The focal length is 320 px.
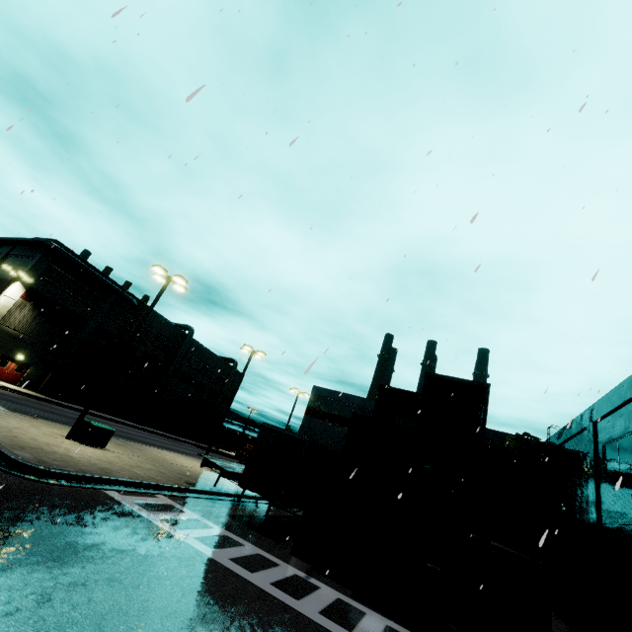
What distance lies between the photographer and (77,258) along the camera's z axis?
120 ft

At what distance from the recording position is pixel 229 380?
60344 mm

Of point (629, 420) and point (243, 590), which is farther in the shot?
point (629, 420)

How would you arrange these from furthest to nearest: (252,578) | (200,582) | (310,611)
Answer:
(252,578) > (310,611) > (200,582)

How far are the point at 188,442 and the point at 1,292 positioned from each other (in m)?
30.6

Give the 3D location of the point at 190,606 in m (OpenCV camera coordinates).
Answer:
(-2.33, 5.38, 5.85)

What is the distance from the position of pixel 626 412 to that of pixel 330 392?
24624mm

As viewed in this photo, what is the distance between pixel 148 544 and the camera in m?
7.82

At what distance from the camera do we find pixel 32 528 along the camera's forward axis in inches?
255

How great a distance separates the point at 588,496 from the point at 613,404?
5.97 metres

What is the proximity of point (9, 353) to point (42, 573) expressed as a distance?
38.0 meters

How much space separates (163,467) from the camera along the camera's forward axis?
17.9 m

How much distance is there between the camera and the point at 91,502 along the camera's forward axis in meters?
9.21

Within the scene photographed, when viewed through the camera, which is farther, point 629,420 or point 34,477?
point 629,420

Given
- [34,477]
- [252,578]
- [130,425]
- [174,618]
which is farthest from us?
[130,425]

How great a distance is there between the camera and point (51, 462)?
34.7 ft

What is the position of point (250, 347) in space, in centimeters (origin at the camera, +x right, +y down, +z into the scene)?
(-561, 266, 2700)

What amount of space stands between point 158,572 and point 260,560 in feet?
13.2

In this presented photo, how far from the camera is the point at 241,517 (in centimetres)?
1429

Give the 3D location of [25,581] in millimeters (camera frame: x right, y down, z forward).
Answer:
(-4483, 4087, 4871)

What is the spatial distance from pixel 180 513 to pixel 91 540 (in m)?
4.91

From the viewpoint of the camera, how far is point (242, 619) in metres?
6.08
